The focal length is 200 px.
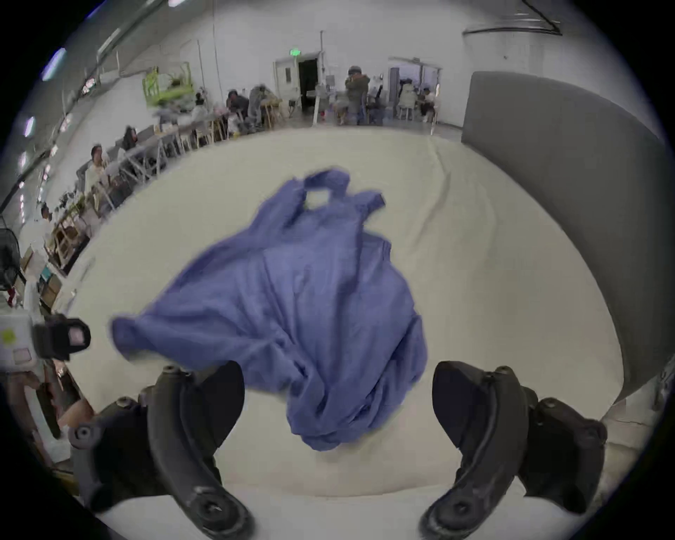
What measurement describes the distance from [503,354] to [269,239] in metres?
0.38

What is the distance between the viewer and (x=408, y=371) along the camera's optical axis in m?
0.18

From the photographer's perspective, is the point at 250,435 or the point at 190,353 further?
the point at 190,353

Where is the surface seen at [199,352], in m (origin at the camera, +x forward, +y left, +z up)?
(0.205, 0.179, -0.106)

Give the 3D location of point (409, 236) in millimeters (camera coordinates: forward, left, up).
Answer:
(327, -123, 59)

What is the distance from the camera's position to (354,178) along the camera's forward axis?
48.0cm

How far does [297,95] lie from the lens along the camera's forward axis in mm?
4616

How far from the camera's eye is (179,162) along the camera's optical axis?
918 mm

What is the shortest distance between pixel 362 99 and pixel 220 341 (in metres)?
4.36

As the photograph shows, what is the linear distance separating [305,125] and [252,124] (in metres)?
1.24

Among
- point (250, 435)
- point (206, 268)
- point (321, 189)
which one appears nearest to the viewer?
point (250, 435)

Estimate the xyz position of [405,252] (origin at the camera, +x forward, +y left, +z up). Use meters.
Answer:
(0.301, -0.107, 0.028)

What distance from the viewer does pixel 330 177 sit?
43.7 centimetres

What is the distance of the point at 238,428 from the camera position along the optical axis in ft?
0.48

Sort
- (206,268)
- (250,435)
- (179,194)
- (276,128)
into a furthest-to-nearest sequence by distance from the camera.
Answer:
(276,128), (179,194), (206,268), (250,435)

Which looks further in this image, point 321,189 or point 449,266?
point 321,189

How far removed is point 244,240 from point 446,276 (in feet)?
1.05

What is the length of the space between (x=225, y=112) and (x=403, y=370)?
5279mm

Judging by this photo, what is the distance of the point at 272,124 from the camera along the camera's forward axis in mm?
4229

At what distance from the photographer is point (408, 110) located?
178.49 inches

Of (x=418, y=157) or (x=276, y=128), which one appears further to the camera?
(x=276, y=128)

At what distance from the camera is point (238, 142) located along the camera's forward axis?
3.139 ft

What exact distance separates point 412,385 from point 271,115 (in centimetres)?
583.8
